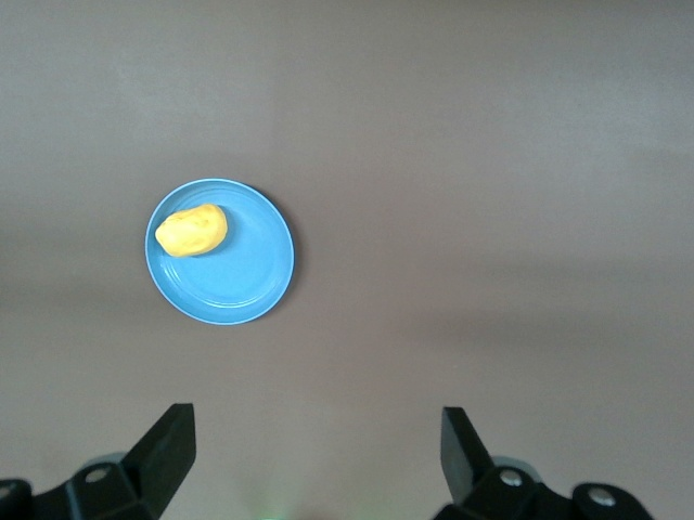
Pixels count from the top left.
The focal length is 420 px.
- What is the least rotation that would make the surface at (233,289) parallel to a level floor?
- 2 degrees
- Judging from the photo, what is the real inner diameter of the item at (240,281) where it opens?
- 19 centimetres
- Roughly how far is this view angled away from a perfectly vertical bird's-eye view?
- 13 degrees
